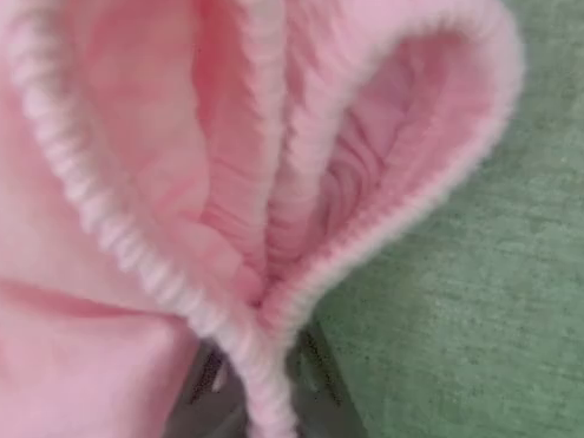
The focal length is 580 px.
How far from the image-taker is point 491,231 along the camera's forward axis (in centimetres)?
8.7

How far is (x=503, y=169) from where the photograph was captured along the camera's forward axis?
0.286ft

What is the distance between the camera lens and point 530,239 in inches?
3.39

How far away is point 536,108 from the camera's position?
86 mm

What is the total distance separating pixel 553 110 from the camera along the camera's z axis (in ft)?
0.28

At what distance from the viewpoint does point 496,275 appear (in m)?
0.09

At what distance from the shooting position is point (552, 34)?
0.281ft

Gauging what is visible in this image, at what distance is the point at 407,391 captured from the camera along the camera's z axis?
0.294ft

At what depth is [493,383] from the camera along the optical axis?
0.09 meters
